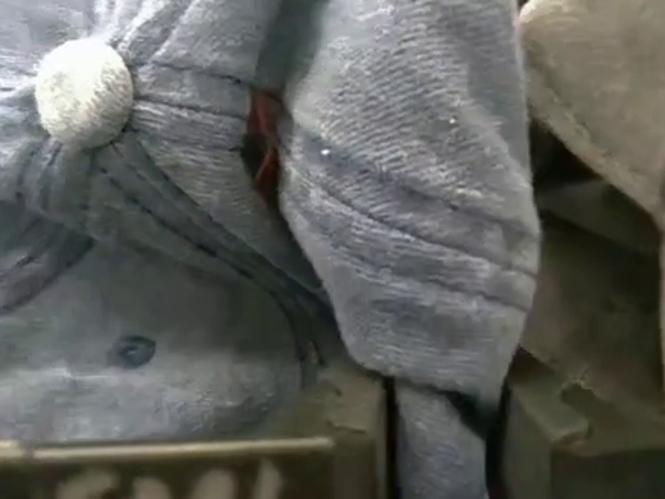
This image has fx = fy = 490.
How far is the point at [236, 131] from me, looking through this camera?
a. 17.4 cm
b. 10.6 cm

b

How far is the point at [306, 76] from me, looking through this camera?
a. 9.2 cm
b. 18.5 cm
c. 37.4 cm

a

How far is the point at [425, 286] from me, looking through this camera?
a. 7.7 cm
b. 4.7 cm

a

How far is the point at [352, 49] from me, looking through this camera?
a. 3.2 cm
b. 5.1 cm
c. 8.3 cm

c

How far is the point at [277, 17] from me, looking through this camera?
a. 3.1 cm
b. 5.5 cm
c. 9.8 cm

c

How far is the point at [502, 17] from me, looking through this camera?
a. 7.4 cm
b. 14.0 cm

a

